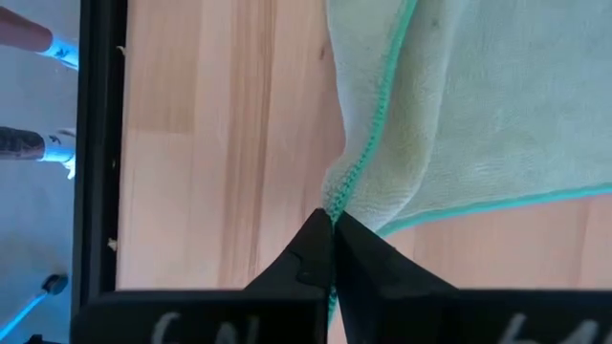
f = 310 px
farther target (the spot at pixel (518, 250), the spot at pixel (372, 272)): The spot at pixel (518, 250).
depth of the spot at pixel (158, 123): 8 in.
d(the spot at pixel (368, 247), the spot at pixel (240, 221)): 5 in.
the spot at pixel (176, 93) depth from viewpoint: 8 in.
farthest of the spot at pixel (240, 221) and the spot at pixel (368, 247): The spot at pixel (240, 221).
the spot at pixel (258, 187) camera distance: 8 in.
